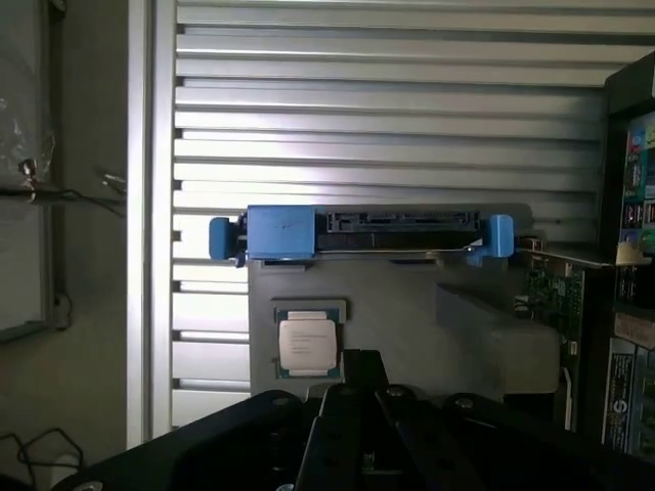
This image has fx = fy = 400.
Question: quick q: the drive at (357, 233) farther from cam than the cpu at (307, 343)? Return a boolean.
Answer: false

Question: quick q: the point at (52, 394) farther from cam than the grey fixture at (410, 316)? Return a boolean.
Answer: true

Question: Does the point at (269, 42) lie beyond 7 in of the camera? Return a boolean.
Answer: true

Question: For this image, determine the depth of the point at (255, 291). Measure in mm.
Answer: The camera is 310 mm from the point at (255, 291).

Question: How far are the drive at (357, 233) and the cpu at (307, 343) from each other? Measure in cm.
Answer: About 16.0 cm.

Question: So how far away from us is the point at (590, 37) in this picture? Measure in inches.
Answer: That's 11.9 in.

